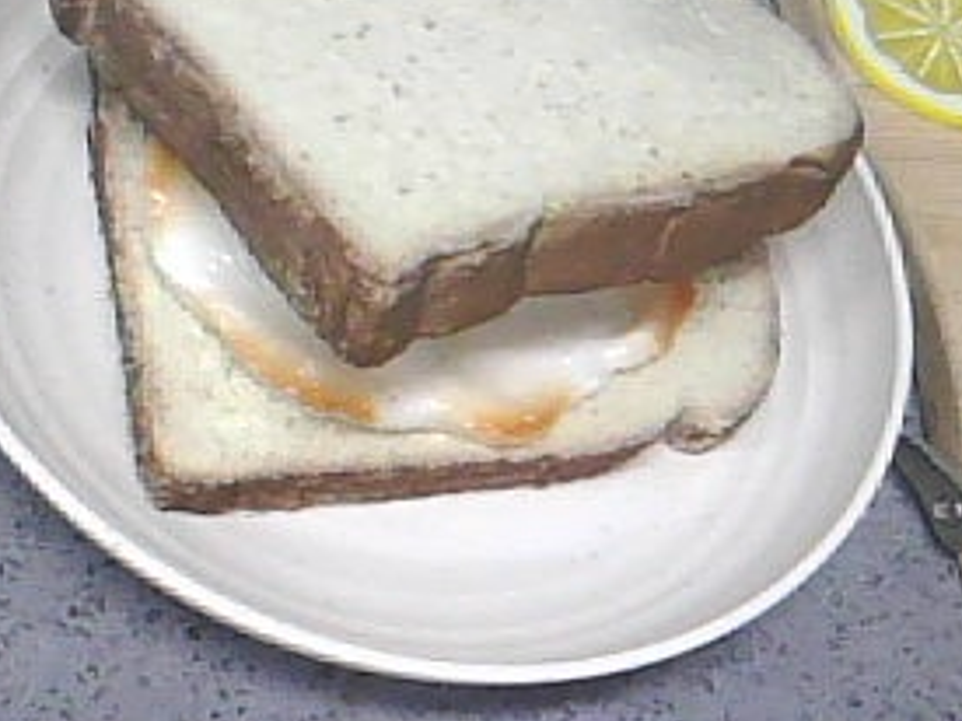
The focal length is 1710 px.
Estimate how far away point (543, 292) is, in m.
0.292
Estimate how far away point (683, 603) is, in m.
0.310
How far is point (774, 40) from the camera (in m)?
0.352
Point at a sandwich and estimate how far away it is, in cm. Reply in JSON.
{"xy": [446, 169], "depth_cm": 28.5}
